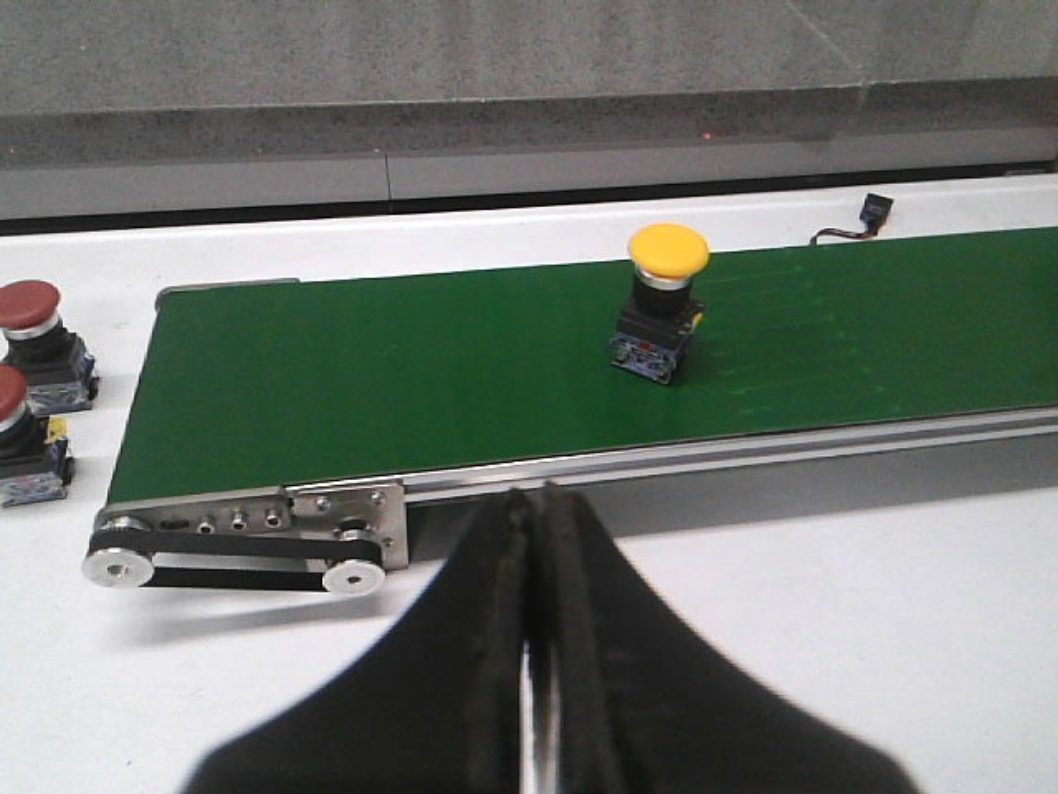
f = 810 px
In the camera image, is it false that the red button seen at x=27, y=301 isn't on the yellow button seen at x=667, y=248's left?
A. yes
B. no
A

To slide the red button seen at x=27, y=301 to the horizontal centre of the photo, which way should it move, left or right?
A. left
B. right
B

